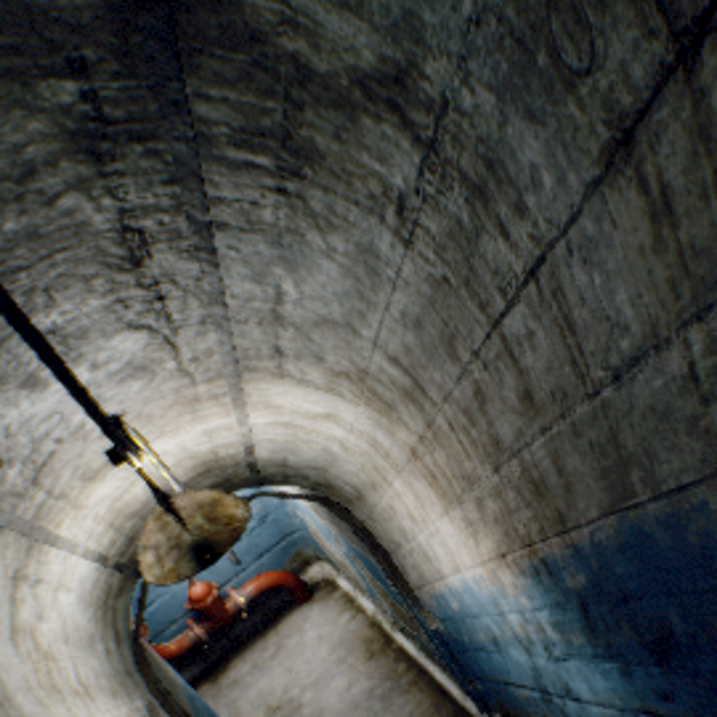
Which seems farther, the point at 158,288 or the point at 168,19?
the point at 158,288

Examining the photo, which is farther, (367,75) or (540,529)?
(540,529)

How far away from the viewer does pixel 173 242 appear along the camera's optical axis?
2043 mm

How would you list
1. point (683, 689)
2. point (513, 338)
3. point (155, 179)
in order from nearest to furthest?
point (155, 179) < point (513, 338) < point (683, 689)

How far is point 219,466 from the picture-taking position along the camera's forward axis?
168 inches

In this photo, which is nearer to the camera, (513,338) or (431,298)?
(513,338)

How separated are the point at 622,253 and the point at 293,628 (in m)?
7.88

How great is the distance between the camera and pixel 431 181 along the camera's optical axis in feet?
5.63

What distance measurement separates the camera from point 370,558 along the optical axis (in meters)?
6.37

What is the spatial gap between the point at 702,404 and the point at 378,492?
2.97 meters

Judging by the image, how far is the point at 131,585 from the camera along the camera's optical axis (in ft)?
15.6

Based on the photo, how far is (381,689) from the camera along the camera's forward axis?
7.28 metres

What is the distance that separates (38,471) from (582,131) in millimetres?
2017

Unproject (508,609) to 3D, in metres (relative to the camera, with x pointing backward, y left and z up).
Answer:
(-3.70, -0.69, -1.16)

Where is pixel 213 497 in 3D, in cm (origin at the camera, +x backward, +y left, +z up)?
(-324, 53, -55)

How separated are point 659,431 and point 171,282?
123 centimetres

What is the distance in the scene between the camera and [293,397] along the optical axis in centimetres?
335

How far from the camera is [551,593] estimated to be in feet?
9.85

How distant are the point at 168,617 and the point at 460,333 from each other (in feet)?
24.0

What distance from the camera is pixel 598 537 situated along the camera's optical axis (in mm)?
2304

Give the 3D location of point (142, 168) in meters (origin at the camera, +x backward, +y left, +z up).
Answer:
(-1.74, 0.39, 0.33)

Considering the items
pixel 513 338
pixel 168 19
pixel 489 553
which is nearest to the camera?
pixel 168 19

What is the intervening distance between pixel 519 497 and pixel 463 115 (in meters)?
1.48
